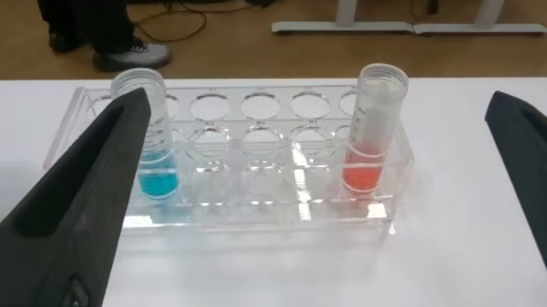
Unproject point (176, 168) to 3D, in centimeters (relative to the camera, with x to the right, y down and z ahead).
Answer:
(-6.7, 1.0, 30.6)

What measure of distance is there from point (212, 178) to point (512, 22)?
198.8 centimetres

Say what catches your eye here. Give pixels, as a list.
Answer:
- blue-liquid tube [150, 143]

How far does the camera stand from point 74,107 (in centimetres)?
30.9

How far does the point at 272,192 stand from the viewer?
1.115 ft

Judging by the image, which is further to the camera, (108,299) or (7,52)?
(7,52)

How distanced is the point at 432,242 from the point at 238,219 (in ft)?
0.480

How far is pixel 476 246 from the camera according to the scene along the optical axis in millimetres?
321

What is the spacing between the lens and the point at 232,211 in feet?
1.103

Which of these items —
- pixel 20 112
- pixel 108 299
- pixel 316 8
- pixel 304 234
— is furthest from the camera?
pixel 316 8

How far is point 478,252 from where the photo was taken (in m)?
0.317

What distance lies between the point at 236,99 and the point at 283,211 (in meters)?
0.093

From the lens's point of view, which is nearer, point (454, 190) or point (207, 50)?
point (454, 190)

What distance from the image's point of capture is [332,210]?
337mm

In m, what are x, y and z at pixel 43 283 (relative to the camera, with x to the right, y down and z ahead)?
(-0.040, 0.023, 0.078)

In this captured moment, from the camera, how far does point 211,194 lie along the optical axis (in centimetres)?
33.7

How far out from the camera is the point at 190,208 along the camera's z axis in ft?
1.103

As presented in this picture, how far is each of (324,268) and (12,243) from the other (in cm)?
25.0
